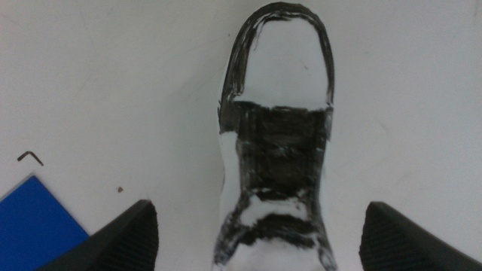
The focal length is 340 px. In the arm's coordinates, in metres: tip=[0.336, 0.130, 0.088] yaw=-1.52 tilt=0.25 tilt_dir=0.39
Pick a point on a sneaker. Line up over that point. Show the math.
Sneaker: at (275, 150)
Where the gripper would land: (261, 207)
Gap right in the picture ≈ 0.005 m
Gap up in the picture ≈ 0.021 m
Picture right, in the arm's axes = (cos(yaw), sin(yaw)) = (cos(-1.52), sin(-1.52)) = (0.051, -0.999)
Picture up, in the arm's axes = (-sin(yaw), cos(yaw)) = (0.999, 0.051)
Move = gap right · picture right + gap up · picture up = 0.005 · (0.051, -0.999) + 0.021 · (0.999, 0.051) = (0.021, -0.004) m
Target = tip + move = (0.336, 0.130) + (0.021, -0.004) = (0.357, 0.126) m
Length of the move = √(0.021² + (-0.004)²) = 0.021 m
Lined up before the move (within 0.02 m)? 0.021 ≥ 0.02, so no
